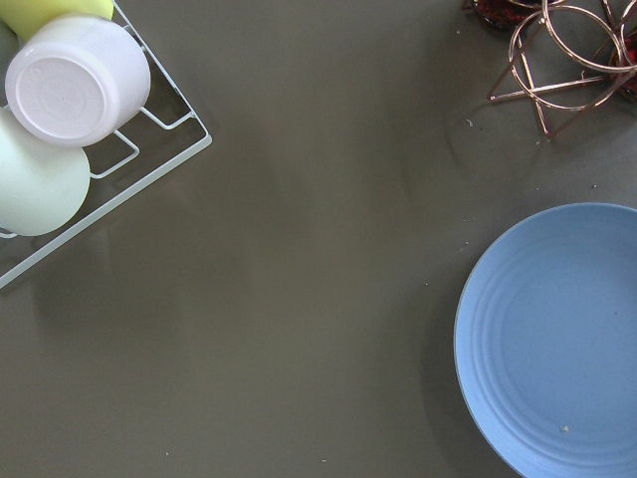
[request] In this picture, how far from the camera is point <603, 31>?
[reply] 415 mm
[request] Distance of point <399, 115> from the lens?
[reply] 407 mm
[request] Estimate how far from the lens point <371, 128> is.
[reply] 405 mm
